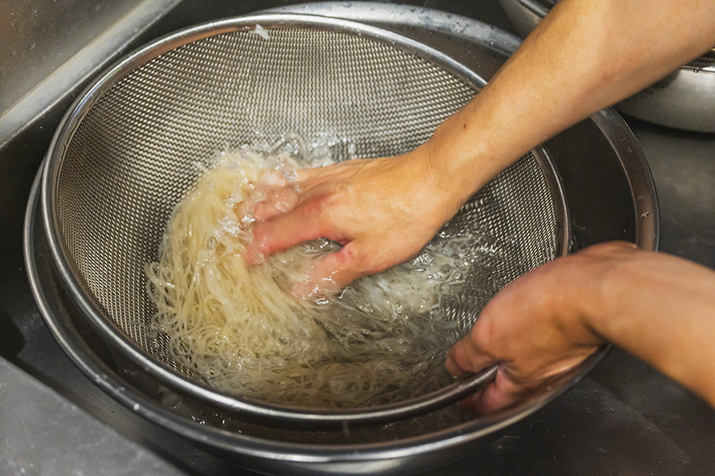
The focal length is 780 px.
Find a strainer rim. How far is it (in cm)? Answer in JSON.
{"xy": [124, 340], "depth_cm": 46.1}
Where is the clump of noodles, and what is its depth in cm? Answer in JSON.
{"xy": [284, 324], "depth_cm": 57.4}
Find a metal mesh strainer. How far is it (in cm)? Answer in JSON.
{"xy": [244, 108], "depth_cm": 62.4}
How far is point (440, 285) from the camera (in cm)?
58.8
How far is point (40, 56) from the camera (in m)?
0.546
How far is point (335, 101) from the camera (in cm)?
63.4
